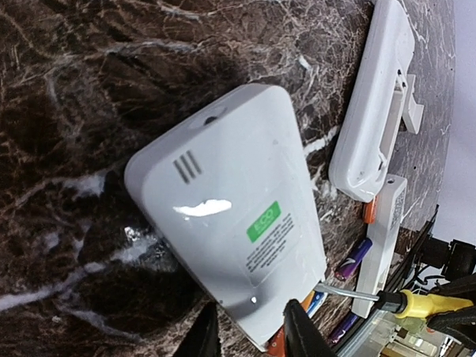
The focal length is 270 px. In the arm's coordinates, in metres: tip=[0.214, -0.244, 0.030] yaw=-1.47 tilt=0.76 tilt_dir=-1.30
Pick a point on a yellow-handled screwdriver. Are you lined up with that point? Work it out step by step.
Yellow-handled screwdriver: pixel (405, 303)
Going straight down, the gripper lands at: (249, 309)
Gap right in the picture ≈ 0.089 m
Gap up in the picture ≈ -0.042 m (as if seen from straight overhead; perspective puts the point's pixel above the landing spot)
Picture right, in the arm's axes = (cos(yaw), sin(yaw)) = (cos(-1.47), sin(-1.47)) = (0.101, -0.995)
Picture up, in the arm's axes = (-sin(yaw), cos(yaw)) = (0.995, 0.101)
Move = gap right * picture right + gap up * picture up = 0.089 * (0.101, -0.995) + (-0.042) * (0.995, 0.101) = (-0.033, -0.093) m
Goal = tip + move = (0.214, -0.244) + (-0.033, -0.093) = (0.181, -0.337) m
Length of the move = sqrt((-0.033)^2 + (-0.093)^2) = 0.099 m
Lined up (within 0.02 m)? 0.099 >= 0.02, so no
